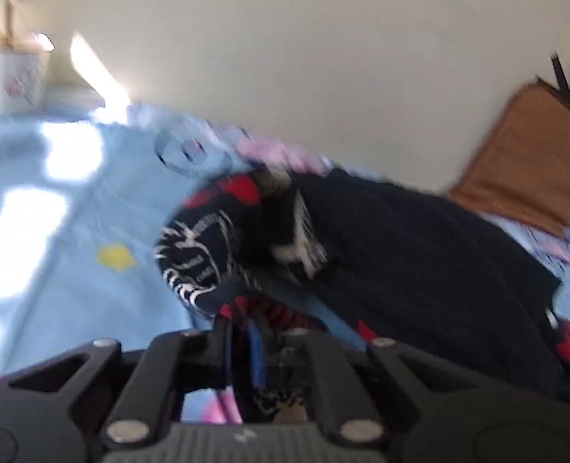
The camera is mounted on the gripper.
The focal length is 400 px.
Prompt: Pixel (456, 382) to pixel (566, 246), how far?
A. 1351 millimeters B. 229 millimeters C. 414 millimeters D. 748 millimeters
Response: D

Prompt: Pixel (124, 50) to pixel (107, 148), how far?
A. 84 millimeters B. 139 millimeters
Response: B

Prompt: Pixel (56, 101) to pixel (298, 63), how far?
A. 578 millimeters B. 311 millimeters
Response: B

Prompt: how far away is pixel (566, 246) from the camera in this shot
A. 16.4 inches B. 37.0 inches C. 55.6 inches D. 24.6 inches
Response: D

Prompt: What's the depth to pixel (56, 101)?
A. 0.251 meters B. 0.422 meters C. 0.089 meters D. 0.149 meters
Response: B

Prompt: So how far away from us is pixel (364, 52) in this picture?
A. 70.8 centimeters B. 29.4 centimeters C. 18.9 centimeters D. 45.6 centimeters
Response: D

